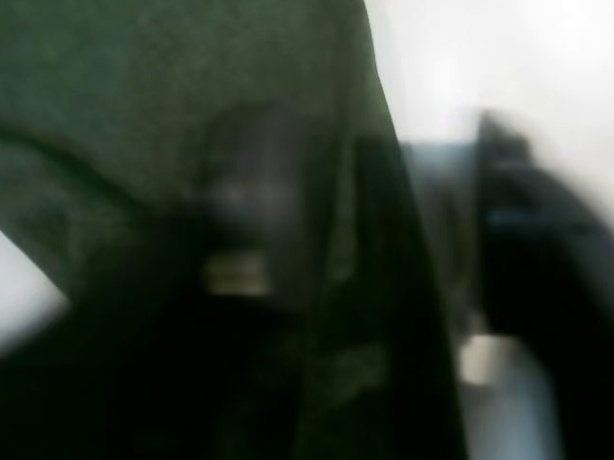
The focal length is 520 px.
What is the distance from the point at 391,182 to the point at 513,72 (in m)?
0.036

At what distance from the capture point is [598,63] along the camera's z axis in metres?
0.101

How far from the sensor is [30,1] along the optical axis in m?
0.128

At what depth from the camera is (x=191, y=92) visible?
12.0 cm

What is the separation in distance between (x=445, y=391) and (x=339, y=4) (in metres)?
0.087

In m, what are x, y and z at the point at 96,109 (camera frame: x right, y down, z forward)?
(-0.048, -0.028, 0.128)

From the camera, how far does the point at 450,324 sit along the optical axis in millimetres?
112

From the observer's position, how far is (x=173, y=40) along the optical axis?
0.118 m

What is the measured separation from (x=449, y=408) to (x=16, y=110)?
0.123 metres

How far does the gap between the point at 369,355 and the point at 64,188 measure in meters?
0.083

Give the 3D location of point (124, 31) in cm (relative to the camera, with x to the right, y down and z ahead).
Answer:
(-4.0, -4.5, 12.2)

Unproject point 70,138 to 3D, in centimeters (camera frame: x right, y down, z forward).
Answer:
(-5.5, -2.2, 13.2)

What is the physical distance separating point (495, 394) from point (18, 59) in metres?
0.134

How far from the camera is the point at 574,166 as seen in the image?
0.351 ft

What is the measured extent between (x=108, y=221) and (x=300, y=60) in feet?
0.199

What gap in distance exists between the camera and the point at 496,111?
11.0 centimetres

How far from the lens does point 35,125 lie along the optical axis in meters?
0.134

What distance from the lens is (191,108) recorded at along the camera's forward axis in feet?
0.396
